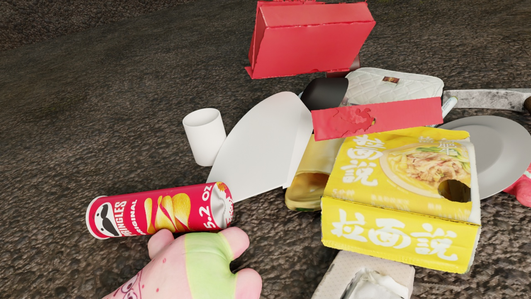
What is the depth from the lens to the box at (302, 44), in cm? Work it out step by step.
Edge pixels: (251, 37), (367, 37)
True size parallel to the image plane ≈ 24.4 cm
Size in pixels = 367 - 251 = 116 px
Focal length ≈ 380 px
Distance from the camera = focal length · true size / size in pixels = 380 · 24.4 / 116 = 79.9 cm
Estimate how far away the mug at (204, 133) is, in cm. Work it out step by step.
Edge pixels: (194, 111), (212, 165)
True size parallel to the image plane ≈ 11.6 cm
Size in pixels = √((212 - 194)² + (165 - 111)²) = 57 px
Distance from the camera = focal length · true size / size in pixels = 380 · 11.6 / 57 = 77.3 cm
